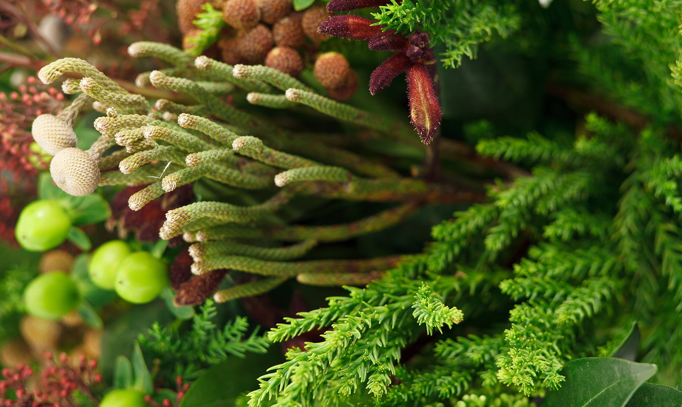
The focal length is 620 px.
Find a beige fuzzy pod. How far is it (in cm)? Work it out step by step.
Position in the image: (75, 171)
Edges: (54, 156), (96, 188)
Apparent span = √((96 - 54)² + (188 - 156)²) = 53 px
Physical span ≈ 1.3 cm
Distance = focal length × physical span / apparent span = 620 × 1.3 / 53 = 15.2 cm
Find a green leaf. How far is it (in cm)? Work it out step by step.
Position in the image: (141, 371)
Edges: (135, 342), (146, 393)
Apparent span = √((146 - 135)² + (393 - 342)²) = 52 px
Physical span ≈ 1.7 cm
Distance = focal length × physical span / apparent span = 620 × 1.7 / 52 = 20.3 cm
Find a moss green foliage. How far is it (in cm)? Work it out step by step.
Position in the image: (199, 343)
Edges: (143, 351), (265, 338)
Apparent span = √((265 - 143)² + (351 - 338)²) = 123 px
Physical span ≈ 3.7 cm
Distance = focal length × physical span / apparent span = 620 × 3.7 / 123 = 18.7 cm
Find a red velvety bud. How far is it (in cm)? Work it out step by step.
Position in the image: (423, 102)
Edges: (416, 64), (429, 142)
Apparent span = √((429 - 416)² + (142 - 64)²) = 79 px
Physical span ≈ 1.9 cm
Distance = focal length × physical span / apparent span = 620 × 1.9 / 79 = 14.9 cm
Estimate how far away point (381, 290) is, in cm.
16.8
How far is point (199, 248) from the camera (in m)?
0.16
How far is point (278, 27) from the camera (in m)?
0.18
